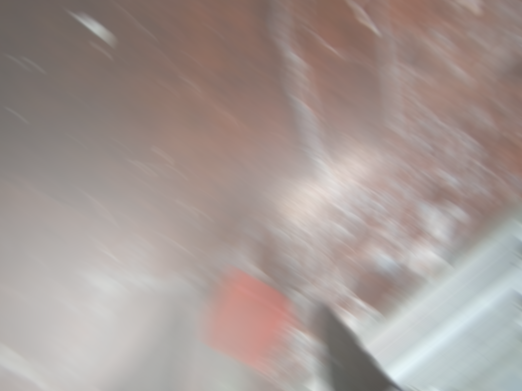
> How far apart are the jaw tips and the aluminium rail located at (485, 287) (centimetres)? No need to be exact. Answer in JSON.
{"value_cm": 13}
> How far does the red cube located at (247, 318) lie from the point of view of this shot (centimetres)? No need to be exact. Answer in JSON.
{"value_cm": 10}
